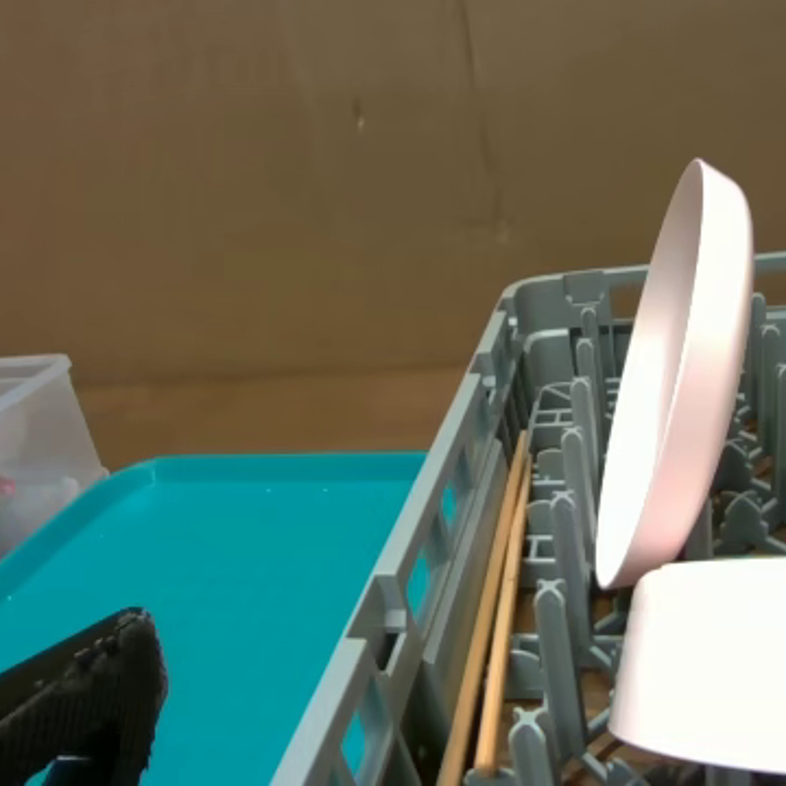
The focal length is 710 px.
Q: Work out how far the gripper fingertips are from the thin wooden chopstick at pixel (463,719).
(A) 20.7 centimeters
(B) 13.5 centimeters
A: (A)
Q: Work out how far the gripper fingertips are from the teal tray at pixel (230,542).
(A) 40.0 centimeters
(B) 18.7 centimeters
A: (A)
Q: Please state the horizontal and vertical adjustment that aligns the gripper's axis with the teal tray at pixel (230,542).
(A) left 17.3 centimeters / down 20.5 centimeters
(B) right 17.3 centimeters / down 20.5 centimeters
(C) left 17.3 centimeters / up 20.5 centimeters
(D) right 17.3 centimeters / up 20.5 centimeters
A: (A)
